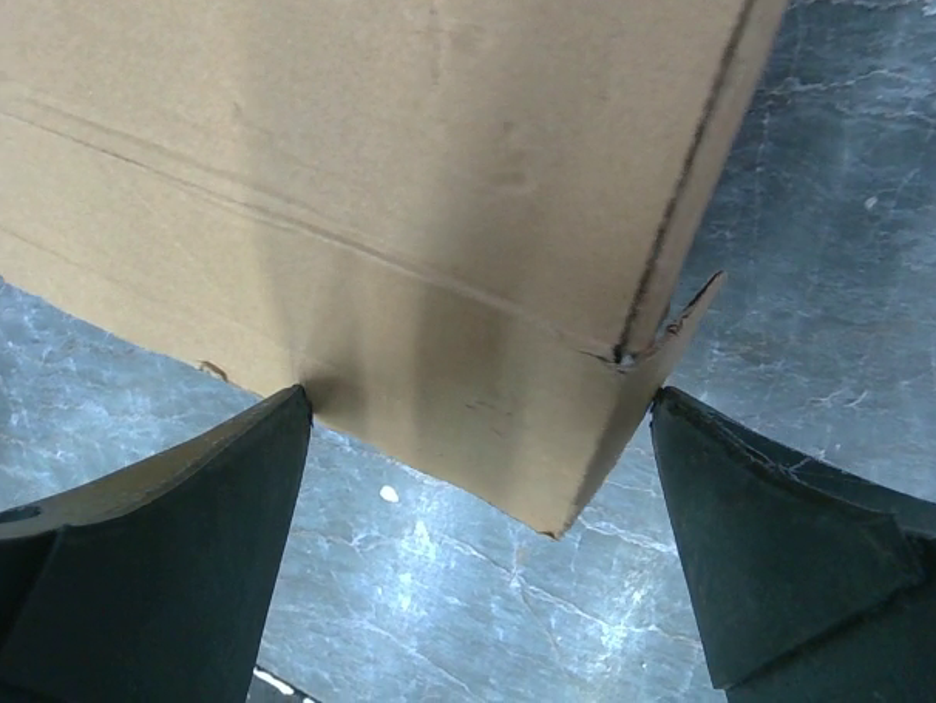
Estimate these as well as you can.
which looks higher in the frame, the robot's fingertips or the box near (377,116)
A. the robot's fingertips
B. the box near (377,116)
B
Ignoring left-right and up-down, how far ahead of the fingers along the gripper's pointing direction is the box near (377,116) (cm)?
1.3 cm
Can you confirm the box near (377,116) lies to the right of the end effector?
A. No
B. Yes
A
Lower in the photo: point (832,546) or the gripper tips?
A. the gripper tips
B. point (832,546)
B
